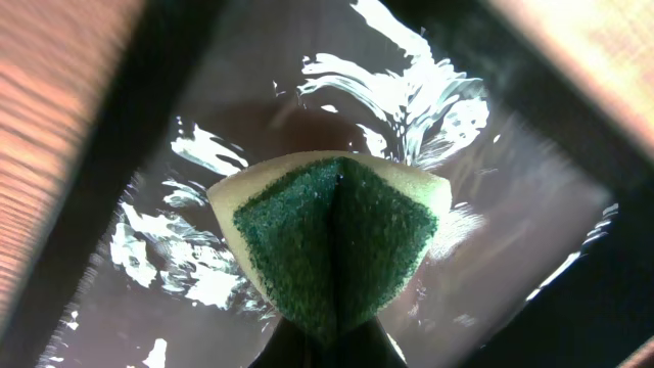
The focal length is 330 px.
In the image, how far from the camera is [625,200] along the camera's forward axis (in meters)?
0.14

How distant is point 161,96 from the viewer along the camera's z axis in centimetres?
10.7

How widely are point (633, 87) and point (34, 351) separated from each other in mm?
267

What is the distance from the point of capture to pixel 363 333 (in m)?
0.07

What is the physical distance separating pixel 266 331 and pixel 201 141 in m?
0.09

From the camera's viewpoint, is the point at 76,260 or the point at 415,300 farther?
the point at 415,300

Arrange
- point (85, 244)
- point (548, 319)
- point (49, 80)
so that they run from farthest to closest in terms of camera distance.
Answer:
point (548, 319), point (85, 244), point (49, 80)

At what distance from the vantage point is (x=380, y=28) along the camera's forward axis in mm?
107

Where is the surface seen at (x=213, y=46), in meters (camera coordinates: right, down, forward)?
(-0.036, -0.043, 0.103)

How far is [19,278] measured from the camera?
127 mm

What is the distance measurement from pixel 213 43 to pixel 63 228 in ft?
0.29

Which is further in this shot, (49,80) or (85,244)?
(85,244)

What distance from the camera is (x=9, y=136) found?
108 mm

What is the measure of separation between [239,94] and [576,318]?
16.3 cm

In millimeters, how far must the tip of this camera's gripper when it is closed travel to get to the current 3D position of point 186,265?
68

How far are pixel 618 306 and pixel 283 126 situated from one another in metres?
0.15

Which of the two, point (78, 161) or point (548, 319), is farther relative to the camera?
point (548, 319)

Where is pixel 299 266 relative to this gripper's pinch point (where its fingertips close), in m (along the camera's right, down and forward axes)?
(-0.005, -0.017, -0.026)

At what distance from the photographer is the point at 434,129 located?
123 millimetres

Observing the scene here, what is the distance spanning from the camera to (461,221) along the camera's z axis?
139 millimetres

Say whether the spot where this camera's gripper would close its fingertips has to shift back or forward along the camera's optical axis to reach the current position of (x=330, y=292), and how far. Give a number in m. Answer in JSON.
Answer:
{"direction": "back", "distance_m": 0.026}

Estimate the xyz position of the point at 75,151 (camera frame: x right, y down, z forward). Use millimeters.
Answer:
(-87, -11, 112)

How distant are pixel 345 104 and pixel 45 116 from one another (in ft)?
0.33

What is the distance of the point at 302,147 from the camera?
12.0 centimetres

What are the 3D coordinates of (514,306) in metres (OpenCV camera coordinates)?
(0.091, 0.059, 0.161)

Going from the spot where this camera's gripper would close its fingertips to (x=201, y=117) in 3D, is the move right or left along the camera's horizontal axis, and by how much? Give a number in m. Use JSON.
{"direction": "left", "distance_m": 0.042}

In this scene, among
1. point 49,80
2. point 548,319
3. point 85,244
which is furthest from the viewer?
point 548,319
